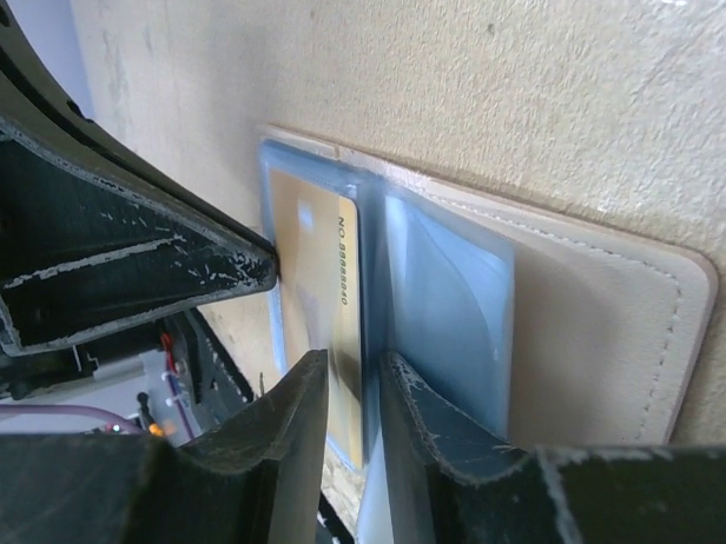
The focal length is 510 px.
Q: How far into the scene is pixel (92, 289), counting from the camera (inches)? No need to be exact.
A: It's roughly 6 in from the lens.
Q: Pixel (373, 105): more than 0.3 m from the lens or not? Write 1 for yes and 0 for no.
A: 0
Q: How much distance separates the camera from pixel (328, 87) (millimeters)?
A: Somewhere near 147 mm.
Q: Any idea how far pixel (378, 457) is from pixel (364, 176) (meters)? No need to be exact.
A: Roughly 0.09 m.
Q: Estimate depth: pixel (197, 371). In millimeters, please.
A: Around 396 mm.
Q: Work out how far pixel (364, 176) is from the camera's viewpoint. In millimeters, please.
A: It's 134 mm away.
